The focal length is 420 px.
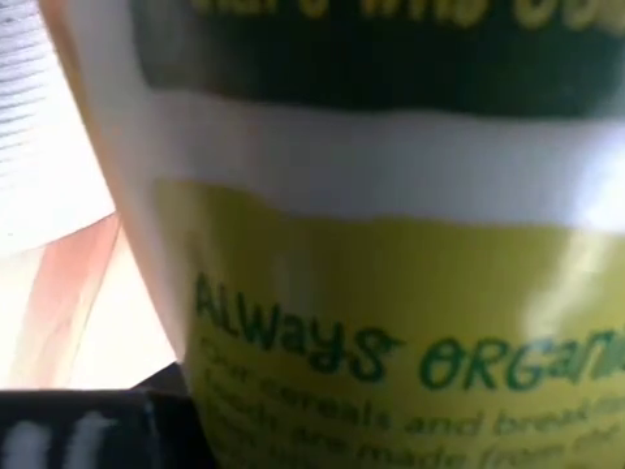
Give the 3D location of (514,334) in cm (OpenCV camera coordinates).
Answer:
(2.5, 1.2, 5.2)

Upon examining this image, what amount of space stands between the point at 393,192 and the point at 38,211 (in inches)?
9.19

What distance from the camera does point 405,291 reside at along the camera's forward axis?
51 millimetres

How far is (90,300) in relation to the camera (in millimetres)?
260

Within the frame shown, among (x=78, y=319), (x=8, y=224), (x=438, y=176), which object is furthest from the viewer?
(x=78, y=319)

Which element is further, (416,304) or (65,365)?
(65,365)

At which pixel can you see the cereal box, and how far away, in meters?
(414, 262), 0.050 meters

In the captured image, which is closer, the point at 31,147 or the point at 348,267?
the point at 348,267

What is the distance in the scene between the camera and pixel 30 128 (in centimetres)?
21.1

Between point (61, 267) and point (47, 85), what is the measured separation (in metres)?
0.099

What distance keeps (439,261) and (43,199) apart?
23.7 cm

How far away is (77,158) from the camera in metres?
0.235

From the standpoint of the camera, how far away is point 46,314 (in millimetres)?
239

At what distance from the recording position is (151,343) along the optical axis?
0.310 metres

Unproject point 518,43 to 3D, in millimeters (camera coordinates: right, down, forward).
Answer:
(22, -21, 46)

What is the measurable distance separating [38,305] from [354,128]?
0.249 m

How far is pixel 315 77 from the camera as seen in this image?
4.8 centimetres

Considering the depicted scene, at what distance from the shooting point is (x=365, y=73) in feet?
0.154
